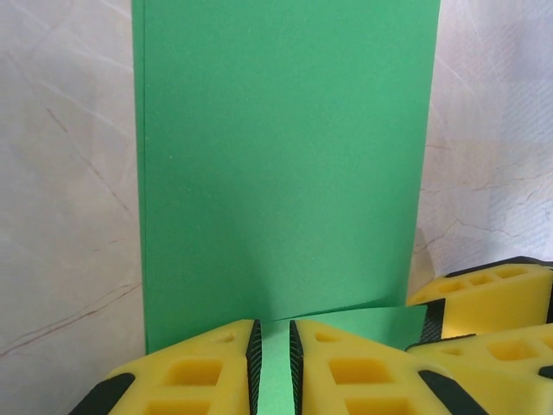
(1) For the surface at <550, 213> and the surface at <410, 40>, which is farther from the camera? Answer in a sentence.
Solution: The surface at <550, 213> sits farther back.
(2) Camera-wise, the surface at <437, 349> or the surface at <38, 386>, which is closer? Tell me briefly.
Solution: Going with the surface at <38, 386>.
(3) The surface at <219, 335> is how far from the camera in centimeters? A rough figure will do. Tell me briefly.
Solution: Estimated at 8 cm.
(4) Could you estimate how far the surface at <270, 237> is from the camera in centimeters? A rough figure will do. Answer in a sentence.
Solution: Its depth is about 9 cm.
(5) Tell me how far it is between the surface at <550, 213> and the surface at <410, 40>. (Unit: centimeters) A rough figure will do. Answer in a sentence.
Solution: I get 22 cm.
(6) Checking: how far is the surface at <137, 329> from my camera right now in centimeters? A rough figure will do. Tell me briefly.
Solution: Roughly 7 cm.
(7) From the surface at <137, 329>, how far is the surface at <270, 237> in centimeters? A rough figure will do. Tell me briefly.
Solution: 4 cm or so.
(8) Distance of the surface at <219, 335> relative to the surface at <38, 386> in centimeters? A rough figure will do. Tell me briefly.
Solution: Best guess: 4 cm.
